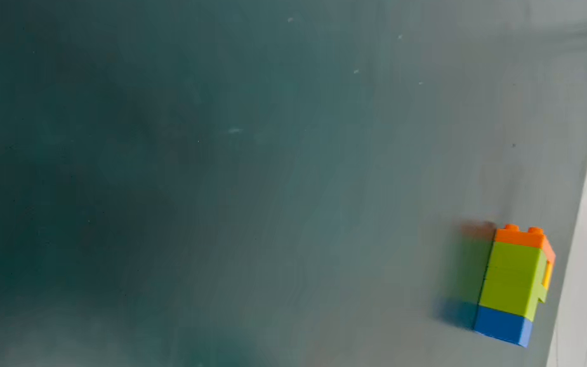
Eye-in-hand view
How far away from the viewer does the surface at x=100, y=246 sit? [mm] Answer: 89
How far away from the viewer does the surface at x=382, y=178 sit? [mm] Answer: 186
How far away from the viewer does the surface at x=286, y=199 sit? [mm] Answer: 138
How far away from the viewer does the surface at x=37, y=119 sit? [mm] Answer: 79
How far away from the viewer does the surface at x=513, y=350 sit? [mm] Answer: 424
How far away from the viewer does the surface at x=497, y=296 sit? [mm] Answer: 315
